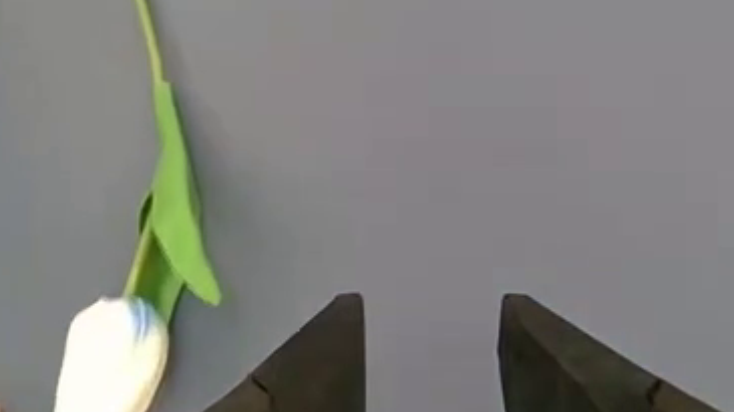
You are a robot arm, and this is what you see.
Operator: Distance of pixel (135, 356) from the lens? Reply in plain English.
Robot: Pixel (135, 356) sits 21.0 cm from the camera.
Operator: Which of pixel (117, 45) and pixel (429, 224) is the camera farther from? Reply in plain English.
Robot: As for pixel (117, 45) and pixel (429, 224), the farther away is pixel (117, 45).
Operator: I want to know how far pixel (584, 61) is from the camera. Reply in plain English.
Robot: Measured from the camera, pixel (584, 61) is 21.5 cm away.
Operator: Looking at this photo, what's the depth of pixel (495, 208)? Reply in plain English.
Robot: Measured from the camera, pixel (495, 208) is 21.3 cm away.
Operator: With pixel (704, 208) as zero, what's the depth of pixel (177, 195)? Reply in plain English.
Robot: Taking pixel (704, 208) as the reference, pixel (177, 195) is farther away by 4.1 cm.
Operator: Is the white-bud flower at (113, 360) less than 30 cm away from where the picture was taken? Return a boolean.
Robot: true
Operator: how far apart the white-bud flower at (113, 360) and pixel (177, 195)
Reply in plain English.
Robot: The white-bud flower at (113, 360) and pixel (177, 195) are 6.1 cm apart.
